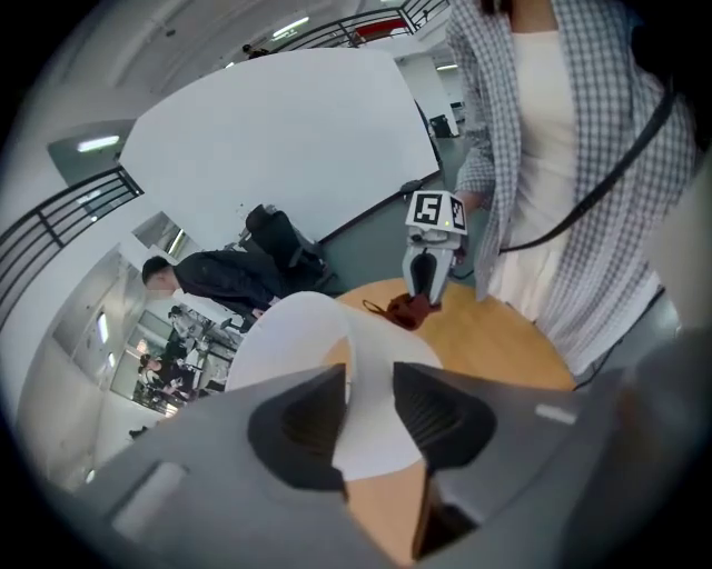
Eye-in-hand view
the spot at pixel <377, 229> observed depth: 7.4ft
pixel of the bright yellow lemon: No bright yellow lemon visible
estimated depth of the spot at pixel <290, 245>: 4.9ft
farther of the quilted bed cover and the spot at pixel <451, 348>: Not in frame
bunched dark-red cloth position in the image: <407, 311>
